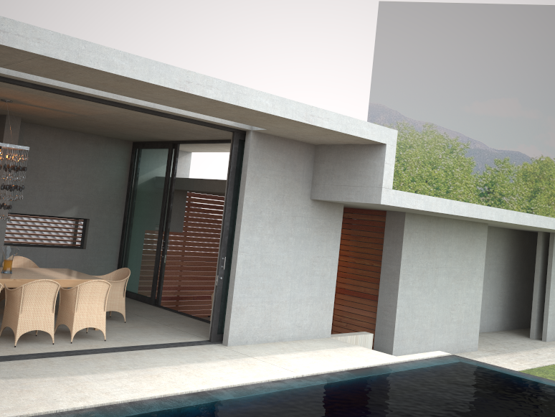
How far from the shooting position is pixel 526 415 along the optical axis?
295 inches

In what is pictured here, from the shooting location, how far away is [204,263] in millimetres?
15756

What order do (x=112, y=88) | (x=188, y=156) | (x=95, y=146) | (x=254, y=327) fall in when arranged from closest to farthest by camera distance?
(x=112, y=88)
(x=254, y=327)
(x=95, y=146)
(x=188, y=156)

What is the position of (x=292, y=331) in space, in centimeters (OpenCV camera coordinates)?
(26, 201, 1056)

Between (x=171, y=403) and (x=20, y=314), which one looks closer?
(x=171, y=403)

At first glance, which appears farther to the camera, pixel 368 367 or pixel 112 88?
pixel 368 367

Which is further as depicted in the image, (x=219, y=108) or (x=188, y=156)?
(x=188, y=156)

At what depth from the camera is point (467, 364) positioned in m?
10.1

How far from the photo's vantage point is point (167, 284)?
15.1m

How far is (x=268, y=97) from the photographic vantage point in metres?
7.87

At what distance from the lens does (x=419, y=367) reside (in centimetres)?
948

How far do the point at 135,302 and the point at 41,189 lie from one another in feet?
9.37

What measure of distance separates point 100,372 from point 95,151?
21.7ft

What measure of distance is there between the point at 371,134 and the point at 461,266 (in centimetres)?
597

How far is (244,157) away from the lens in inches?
383

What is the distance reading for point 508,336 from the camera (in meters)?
17.6

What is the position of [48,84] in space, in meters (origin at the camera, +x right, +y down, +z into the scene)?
(-2.71, -1.47, 7.54)

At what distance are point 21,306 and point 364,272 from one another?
7.24 meters

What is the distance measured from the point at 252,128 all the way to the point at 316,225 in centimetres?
214

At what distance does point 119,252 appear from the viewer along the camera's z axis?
539 inches

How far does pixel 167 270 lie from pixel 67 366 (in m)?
7.40

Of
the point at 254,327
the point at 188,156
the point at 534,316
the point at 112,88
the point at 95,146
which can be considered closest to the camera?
the point at 112,88

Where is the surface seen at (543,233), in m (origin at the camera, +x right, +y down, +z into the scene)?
(7.46, 0.71, 17.56)
